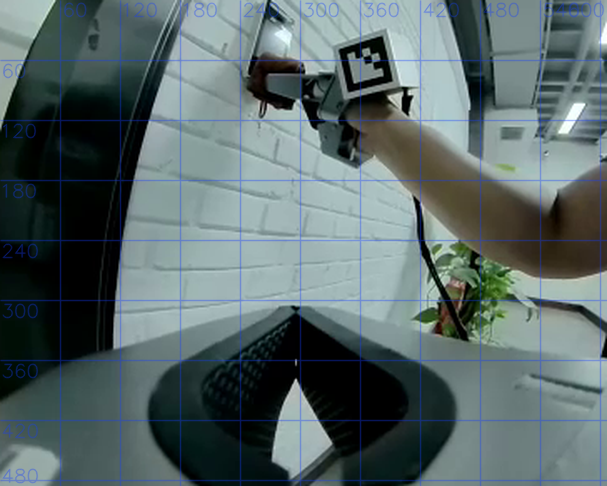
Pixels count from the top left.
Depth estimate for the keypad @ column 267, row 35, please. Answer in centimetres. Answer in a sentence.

It's about 31.8 centimetres away.

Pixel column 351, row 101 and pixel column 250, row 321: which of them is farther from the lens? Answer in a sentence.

Pixel column 351, row 101, it's more distant.

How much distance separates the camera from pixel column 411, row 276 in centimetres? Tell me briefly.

Depth: 144.8 centimetres.

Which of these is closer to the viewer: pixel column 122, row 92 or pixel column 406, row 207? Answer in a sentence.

Pixel column 122, row 92 is nearer the lens.

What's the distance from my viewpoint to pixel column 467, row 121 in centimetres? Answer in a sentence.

Pixel column 467, row 121 sits about 282.0 centimetres away.

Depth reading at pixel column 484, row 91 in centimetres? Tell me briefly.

273.3 centimetres from the camera.

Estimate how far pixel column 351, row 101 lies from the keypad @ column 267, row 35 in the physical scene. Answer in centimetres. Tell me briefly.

Close to 21.8 centimetres.

